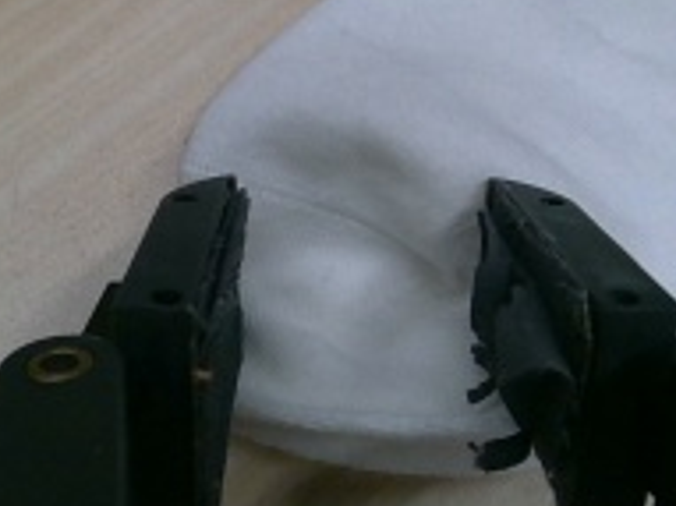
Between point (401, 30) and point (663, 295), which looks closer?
point (663, 295)

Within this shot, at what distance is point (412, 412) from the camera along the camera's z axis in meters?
0.09

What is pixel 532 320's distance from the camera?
82 mm

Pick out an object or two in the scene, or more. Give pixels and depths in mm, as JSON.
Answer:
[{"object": "sock", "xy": [610, 61], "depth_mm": 125}]

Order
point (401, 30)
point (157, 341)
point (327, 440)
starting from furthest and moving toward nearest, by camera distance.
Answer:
1. point (401, 30)
2. point (327, 440)
3. point (157, 341)

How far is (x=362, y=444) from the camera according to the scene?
0.306 feet

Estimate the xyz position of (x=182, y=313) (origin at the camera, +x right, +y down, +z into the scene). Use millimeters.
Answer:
(-14, 5, 69)

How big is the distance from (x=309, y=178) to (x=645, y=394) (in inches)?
1.93

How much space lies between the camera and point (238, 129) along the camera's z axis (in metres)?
0.10

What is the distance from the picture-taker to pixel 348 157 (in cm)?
10.2

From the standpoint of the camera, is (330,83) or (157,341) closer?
(157,341)

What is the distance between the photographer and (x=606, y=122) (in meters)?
0.12

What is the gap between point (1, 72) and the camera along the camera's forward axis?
0.12 m

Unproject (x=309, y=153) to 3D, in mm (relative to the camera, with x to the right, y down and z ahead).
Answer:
(-4, -13, 102)

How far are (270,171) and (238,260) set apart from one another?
17 mm

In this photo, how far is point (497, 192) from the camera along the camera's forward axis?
0.10m

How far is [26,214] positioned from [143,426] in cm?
5.5

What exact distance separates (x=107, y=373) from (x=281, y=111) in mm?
49
